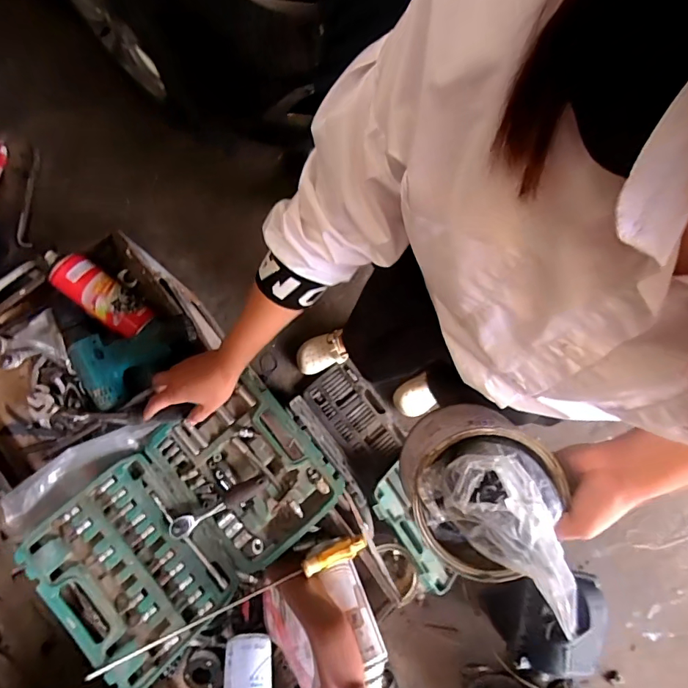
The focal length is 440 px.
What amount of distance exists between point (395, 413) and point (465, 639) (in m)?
0.698

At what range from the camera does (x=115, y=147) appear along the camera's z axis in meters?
1.469

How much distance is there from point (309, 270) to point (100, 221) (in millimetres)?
1270

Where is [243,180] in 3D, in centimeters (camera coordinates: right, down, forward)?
(-38.0, -61.1, 157.6)

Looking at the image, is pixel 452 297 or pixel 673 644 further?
pixel 673 644

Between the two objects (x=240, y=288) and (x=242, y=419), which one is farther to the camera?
(x=240, y=288)

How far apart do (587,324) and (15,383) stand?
2.687ft

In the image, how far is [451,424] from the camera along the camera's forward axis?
1.612 feet

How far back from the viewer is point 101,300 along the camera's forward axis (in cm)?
65.4

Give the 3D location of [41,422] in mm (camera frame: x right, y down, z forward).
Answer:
(-495, 125, 708)

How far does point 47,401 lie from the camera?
698mm

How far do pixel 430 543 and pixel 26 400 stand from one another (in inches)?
26.04

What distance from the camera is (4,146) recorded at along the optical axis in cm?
146.6

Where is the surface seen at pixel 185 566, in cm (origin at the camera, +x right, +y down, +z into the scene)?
(-22.8, 31.3, 65.2)

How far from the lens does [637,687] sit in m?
1.498

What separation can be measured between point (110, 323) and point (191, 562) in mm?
373

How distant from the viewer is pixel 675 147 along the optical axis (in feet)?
0.552

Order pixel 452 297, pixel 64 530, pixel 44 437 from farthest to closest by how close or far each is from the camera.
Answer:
pixel 44 437 → pixel 64 530 → pixel 452 297

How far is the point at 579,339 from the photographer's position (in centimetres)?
29.9

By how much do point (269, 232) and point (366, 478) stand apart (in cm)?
102.8

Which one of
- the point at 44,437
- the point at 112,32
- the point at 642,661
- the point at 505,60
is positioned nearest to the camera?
the point at 505,60

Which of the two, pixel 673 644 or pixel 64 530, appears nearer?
pixel 64 530

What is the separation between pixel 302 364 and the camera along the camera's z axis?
1.439 m
